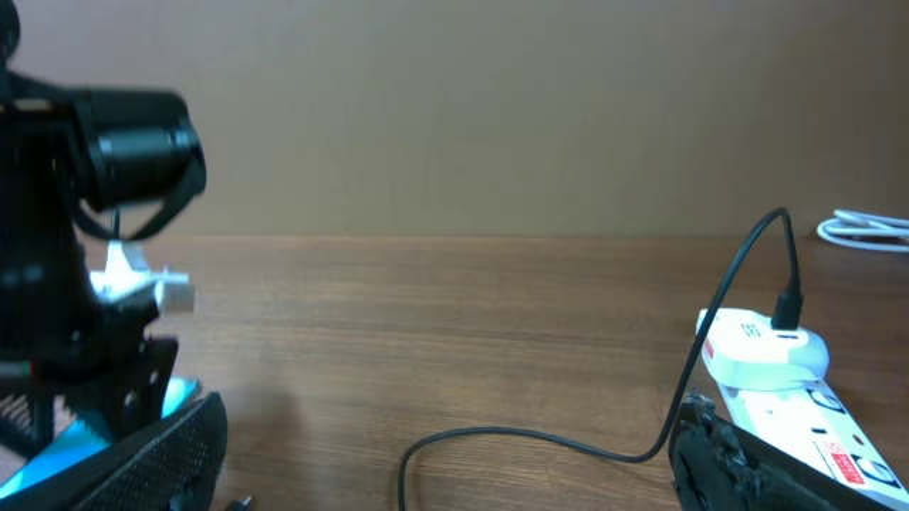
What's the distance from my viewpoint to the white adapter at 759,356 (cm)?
Maybe 30.0 centimeters.
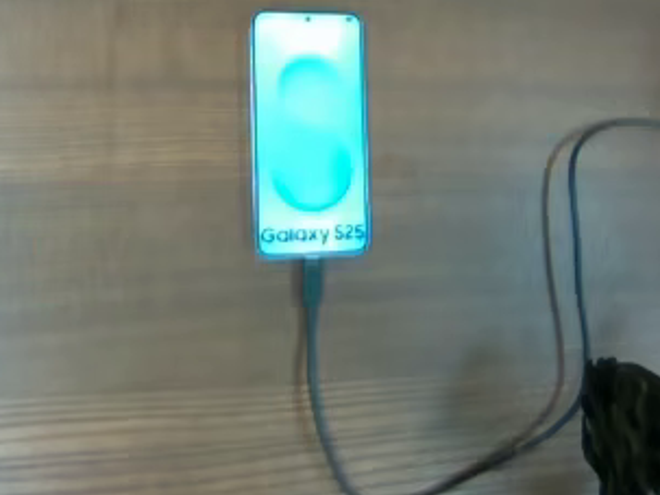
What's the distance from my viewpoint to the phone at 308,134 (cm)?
Maybe 42.5 centimeters.
